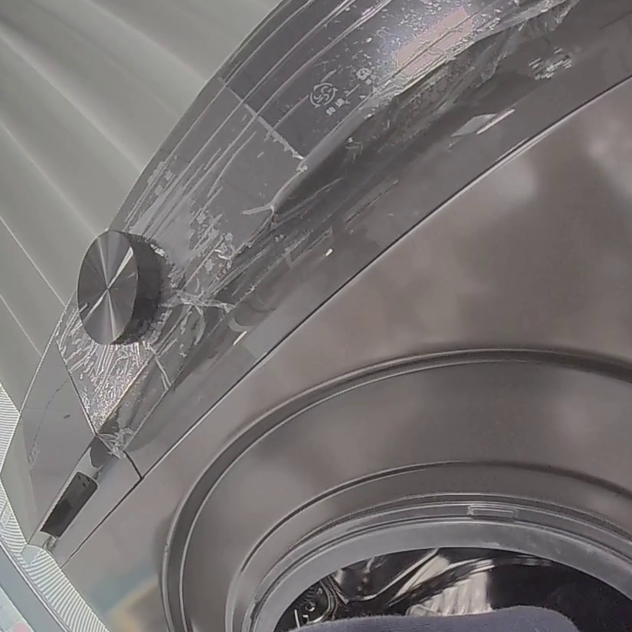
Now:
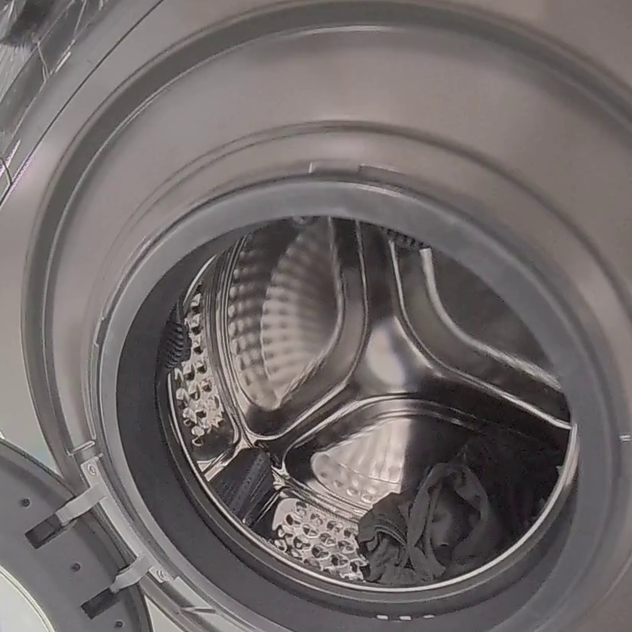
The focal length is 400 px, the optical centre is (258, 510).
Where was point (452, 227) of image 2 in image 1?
[590, 553]
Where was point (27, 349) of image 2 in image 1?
[166, 609]
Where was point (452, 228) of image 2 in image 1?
[590, 554]
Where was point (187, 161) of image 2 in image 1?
[336, 487]
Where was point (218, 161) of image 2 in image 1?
[369, 491]
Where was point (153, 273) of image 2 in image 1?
[310, 578]
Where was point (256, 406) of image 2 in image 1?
[347, 572]
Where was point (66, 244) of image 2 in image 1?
[207, 536]
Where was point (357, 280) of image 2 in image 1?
hidden
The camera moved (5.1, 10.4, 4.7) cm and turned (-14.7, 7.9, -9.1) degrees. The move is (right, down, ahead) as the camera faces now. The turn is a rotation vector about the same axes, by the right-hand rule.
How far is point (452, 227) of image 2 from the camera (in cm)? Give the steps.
Match in image 1: (590, 553)
Lens distortion: too large to triangulate
Depth by eye ≈ 11.9 cm
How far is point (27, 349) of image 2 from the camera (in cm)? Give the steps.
Match in image 1: (166, 609)
Lens distortion: too large to triangulate
Depth by eye ≈ 26.3 cm
